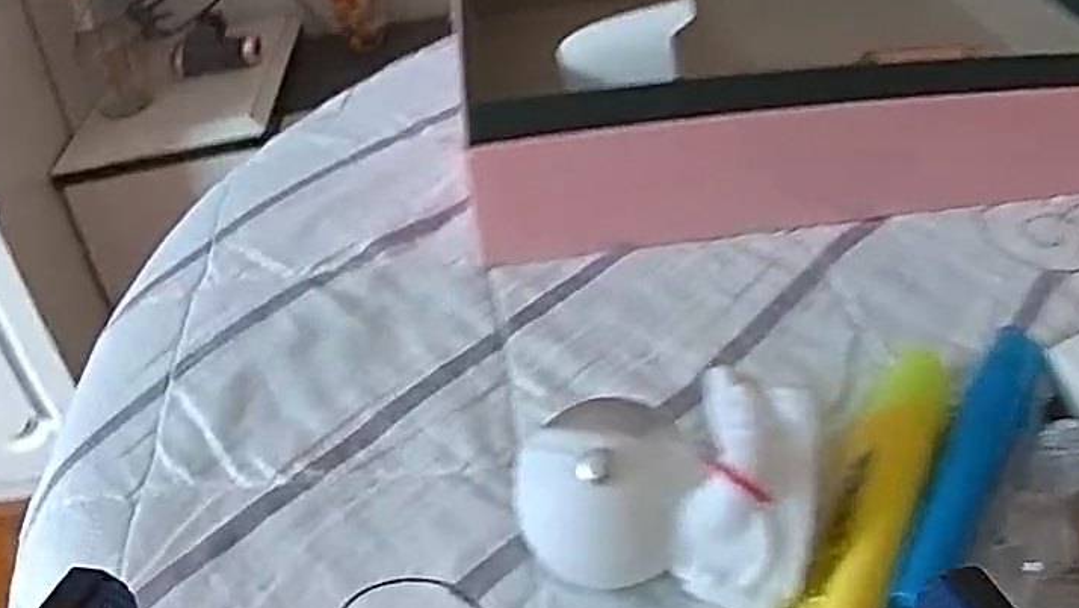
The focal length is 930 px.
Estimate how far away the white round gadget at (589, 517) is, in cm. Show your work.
Real size ≈ 4.3 cm
Opposite edges: (563, 580), (639, 402)
Size in pixels = √((639 − 563)² + (580 − 402)²) = 194 px
Depth = focal length × real size / size in pixels = 930 × 4.3 / 194 = 20.6 cm
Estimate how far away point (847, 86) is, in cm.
28.8
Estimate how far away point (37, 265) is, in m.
1.029
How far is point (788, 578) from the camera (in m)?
0.183
